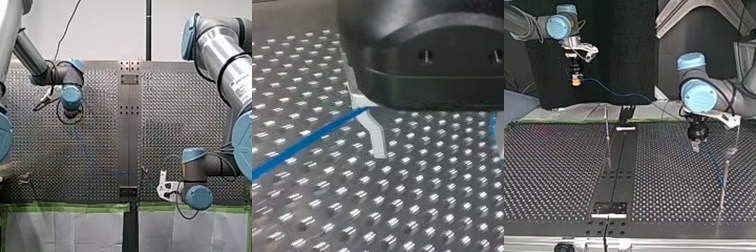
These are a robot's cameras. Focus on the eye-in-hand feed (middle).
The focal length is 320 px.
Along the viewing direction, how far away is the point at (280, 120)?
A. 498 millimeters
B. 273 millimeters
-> B
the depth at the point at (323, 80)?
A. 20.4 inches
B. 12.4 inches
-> B
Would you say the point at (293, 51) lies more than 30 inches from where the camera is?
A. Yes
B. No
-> B
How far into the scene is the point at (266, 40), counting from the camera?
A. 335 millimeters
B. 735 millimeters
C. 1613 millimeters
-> A
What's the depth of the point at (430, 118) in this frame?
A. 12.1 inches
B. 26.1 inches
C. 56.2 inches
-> A
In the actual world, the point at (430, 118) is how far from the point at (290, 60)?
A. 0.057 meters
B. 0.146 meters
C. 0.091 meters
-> B
